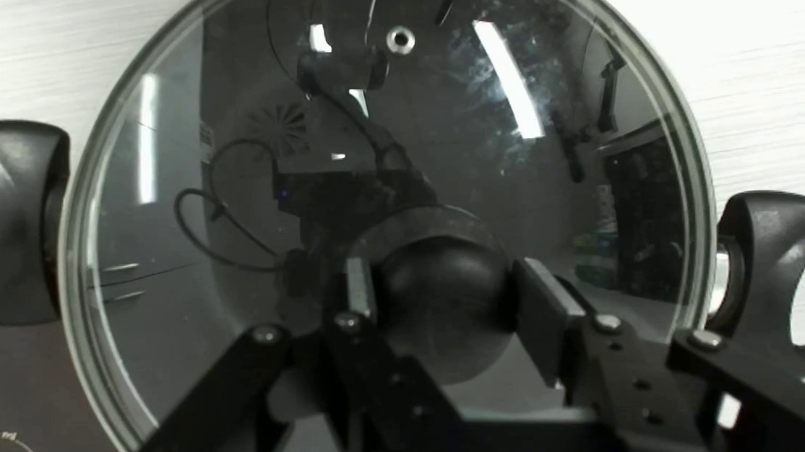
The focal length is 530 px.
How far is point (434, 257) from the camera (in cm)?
16.1
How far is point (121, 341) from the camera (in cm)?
20.9
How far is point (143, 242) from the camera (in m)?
0.205
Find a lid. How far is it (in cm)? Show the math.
Position in the image: (340, 98)
Edges: (62, 239), (685, 107)
Span in the image = √((685 - 62)² + (239 - 107)²) = 637 px
Actual span ≈ 24.8 cm
Depth = focal length × actual span / span in the image = 530 × 24.8 / 637 = 20.6 cm
